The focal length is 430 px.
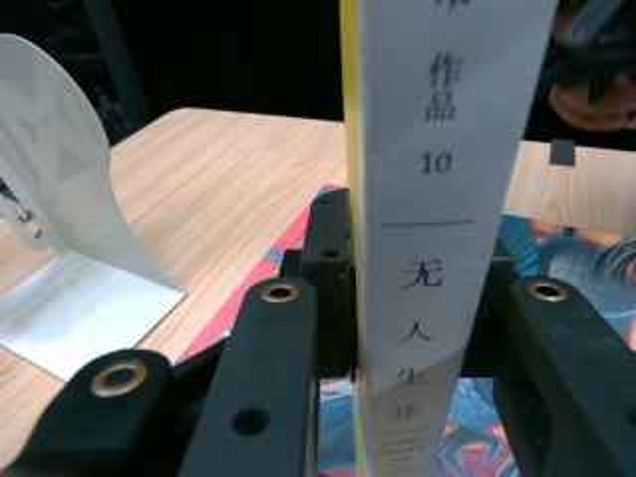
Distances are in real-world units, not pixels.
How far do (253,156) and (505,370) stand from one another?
415mm

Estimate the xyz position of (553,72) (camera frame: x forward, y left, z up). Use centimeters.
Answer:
(14.7, -8.4, 6.0)

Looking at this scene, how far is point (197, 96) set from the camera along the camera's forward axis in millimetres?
1486

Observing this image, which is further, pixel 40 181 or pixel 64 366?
pixel 40 181

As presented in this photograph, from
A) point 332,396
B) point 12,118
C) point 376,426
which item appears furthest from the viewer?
point 12,118

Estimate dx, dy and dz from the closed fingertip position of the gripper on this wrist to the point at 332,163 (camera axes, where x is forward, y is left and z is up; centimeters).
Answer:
(32.0, 0.5, 7.6)

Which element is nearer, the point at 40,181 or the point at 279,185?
the point at 40,181

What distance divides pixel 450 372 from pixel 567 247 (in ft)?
0.600

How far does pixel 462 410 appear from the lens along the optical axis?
0.618ft

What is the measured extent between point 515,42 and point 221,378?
0.052m

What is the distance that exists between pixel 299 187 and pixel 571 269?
0.821 feet

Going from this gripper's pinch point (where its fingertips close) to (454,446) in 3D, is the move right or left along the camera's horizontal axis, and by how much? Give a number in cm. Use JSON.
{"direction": "right", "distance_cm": 3.8}

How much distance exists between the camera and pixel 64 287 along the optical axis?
13.39 inches

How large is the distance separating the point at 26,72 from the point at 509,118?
0.882ft

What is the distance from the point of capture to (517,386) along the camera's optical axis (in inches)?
2.90

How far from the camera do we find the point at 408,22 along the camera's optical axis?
42 mm

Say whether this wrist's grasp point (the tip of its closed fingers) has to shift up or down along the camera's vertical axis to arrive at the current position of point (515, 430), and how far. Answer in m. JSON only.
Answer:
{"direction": "down", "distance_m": 0.031}

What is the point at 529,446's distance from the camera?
6.6 centimetres

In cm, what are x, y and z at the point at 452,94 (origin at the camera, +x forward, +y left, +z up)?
(4.7, -1.5, 1.6)

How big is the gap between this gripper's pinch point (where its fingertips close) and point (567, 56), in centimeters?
10.0

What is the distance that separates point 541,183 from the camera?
14.06 inches

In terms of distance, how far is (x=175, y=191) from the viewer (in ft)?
1.412

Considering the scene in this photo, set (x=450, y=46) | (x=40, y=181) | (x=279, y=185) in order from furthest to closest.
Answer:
(x=279, y=185) > (x=40, y=181) > (x=450, y=46)

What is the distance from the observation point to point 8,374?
0.938ft

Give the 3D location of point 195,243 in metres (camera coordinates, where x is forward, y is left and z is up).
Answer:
(0.363, 0.099, -0.004)

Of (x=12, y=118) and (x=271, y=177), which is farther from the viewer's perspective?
(x=271, y=177)

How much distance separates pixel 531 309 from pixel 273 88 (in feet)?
4.457
